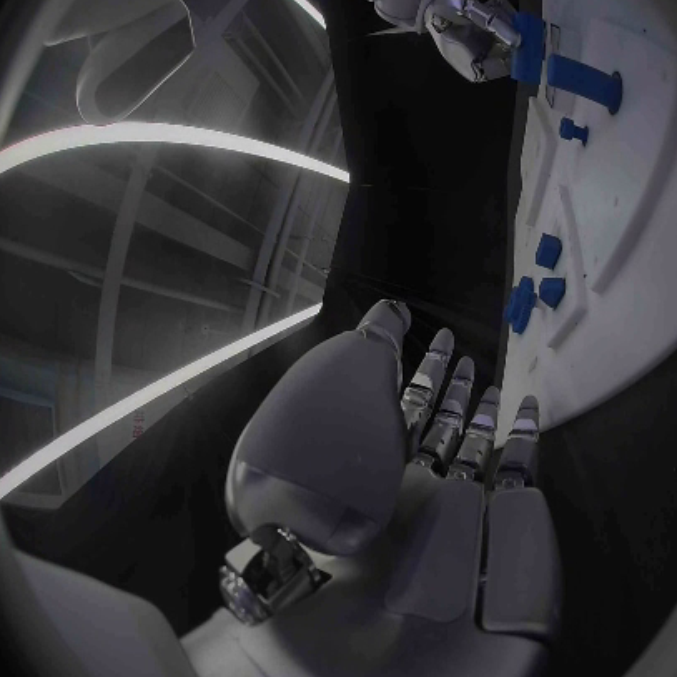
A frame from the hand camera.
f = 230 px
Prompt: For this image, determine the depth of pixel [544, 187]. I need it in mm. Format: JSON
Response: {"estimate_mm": 153}

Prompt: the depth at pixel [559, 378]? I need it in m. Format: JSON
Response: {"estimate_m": 0.099}

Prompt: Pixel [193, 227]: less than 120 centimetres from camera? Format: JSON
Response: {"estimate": false}

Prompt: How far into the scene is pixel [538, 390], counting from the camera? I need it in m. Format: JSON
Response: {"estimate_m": 0.129}

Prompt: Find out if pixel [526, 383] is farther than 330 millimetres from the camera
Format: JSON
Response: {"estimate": false}

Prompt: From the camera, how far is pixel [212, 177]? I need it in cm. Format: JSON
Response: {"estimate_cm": 171.6}

